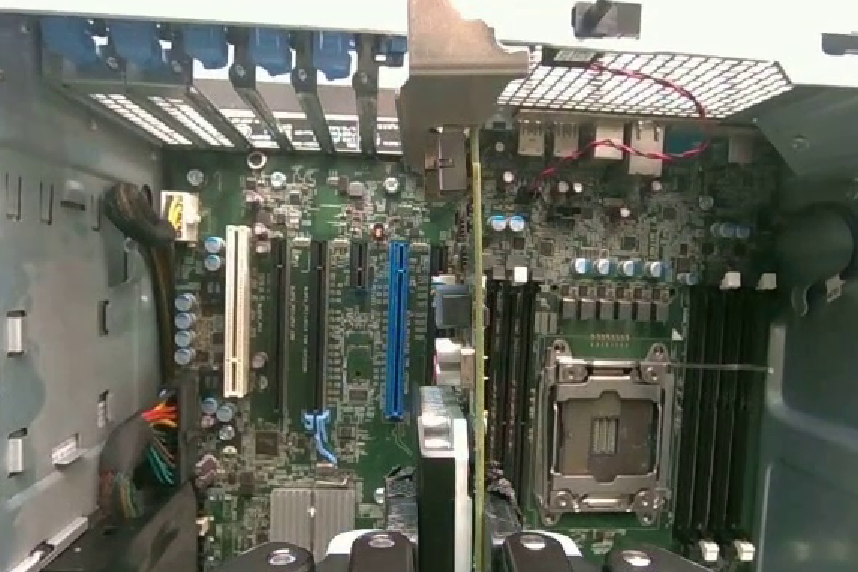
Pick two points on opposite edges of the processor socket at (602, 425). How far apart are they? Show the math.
Physical size ≈ 8.3 cm
Endpoints: (600, 511), (604, 360)
Apparent size = √((604 - 600)² + (511 - 360)²) = 151 px
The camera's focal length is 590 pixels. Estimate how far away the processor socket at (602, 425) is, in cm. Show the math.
Depth = focal length × physical size / apparent size = 590 × 8.3 / 151 = 32.4 cm
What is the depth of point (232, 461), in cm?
31.0
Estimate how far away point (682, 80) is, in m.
0.223
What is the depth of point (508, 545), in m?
0.108
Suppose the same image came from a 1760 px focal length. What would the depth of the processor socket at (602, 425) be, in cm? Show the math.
Depth = focal length × physical size / apparent size = 1760 × 8.3 / 151 = 96.7 cm
